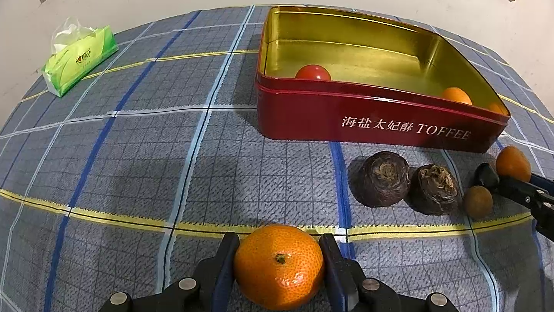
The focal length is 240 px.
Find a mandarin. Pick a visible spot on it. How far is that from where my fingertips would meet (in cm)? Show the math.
Where the fingertips would meet: at (277, 239), depth: about 13.1 cm
Mandarin: at (279, 266), depth: about 8.9 cm
Forward = object depth - fingertip depth = 8.9 - 13.1 = -4.2 cm
Right of the fingertips: about 0.1 cm
Down from the fingertips: about 0.1 cm
Straight-line distance = sqrt(forward^2 + right^2 + down^2) = sqrt((-4.2)^2 + 0.1^2 + 0.1^2) = 4.2 cm
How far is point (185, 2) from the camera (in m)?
0.445
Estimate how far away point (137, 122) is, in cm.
18.6
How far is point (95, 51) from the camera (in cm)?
25.5
